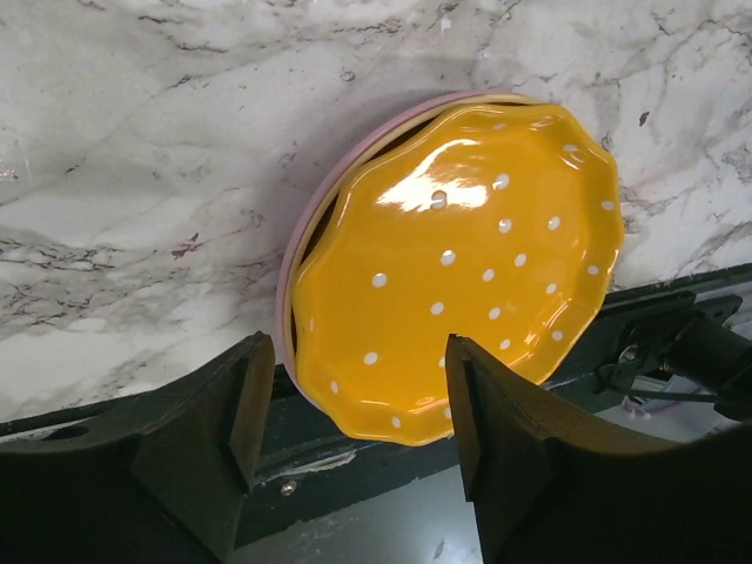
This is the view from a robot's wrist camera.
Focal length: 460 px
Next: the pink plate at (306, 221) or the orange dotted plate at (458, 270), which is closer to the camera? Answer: It looks like the pink plate is nearer.
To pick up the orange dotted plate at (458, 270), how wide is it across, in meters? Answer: Best guess: 0.183 meters.
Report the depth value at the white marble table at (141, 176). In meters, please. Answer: 0.180 meters or so.
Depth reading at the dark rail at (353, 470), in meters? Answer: It's about 0.333 meters away.
